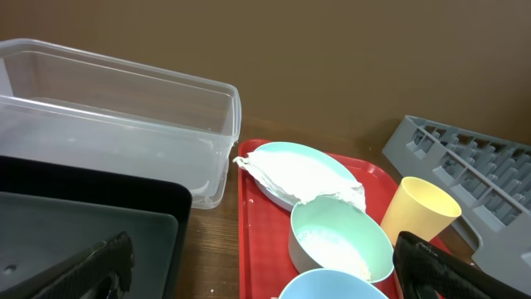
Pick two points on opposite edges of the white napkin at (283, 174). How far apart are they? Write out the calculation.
Physical span ~ 20.5 cm
Endpoints: (235, 158), (365, 201)
Span in the image = sqrt((365 - 235)**2 + (201 - 158)**2) = 137 px
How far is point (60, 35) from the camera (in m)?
0.494
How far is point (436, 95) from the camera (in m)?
0.620
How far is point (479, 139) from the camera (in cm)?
66.6
